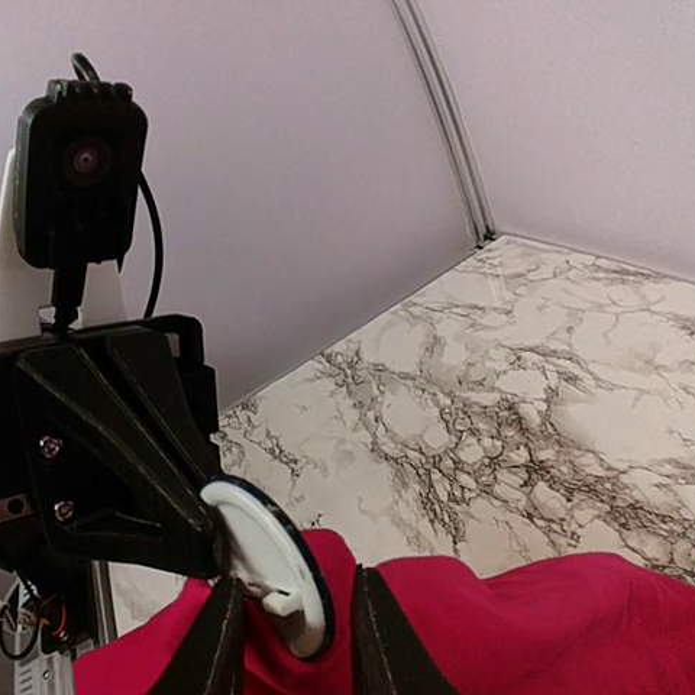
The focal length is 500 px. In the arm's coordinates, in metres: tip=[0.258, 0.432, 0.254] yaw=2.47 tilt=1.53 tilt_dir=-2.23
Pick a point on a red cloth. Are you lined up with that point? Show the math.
Red cloth: at (579, 623)
Spot straight below the gripper: (292, 597)
Error right in the image ≈ 0.088 m
Error up in the image ≈ 0.052 m, after correcting for the viewing angle (in raw pixels, the point is below the landing spot)
Image right, in the arm's axes = (cos(yaw), sin(yaw)) = (cos(2.47), sin(2.47)) = (-0.783, 0.622)
Image up, in the arm's axes = (-sin(yaw), cos(yaw)) = (-0.622, -0.783)
Move = error right × image right + error up × image up = 0.088 × (-0.783, 0.622) + 0.052 × (-0.622, -0.783) = (-0.101, 0.014) m
Goal = tip + move = (0.258, 0.432) + (-0.101, 0.014) = (0.157, 0.446) m
Distance to move = √((-0.101)² + 0.014²) = 0.102 m
Lined up (within 0.02 m)? 0.102 ≥ 0.02, so no
